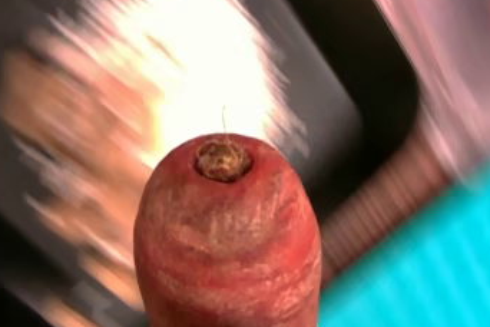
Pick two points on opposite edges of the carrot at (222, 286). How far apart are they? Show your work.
Real span: about 2.7 cm
Endpoints: (141, 286), (318, 286)
Span in the image = 318 - 141 = 177 px
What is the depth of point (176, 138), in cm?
19.4
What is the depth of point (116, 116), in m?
0.186
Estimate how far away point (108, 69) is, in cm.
18.4
